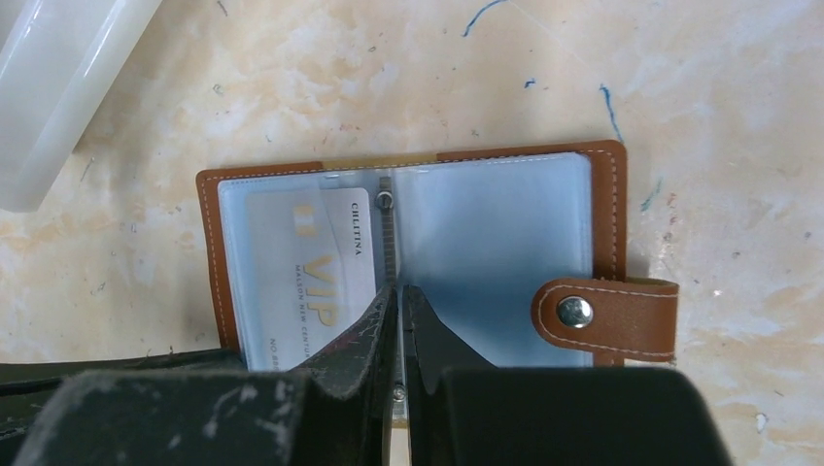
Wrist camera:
How far ahead of the fingertips, along the approach axis, is the card holder seen at (507, 222)? -> 0.5 inches.
can u tell if the card holder seen at (507, 222) is left or right of gripper -> Right.
Give the straight-line distance between the brown wallet seen at (628, 306) and the tool tip. -> 2.8 inches.
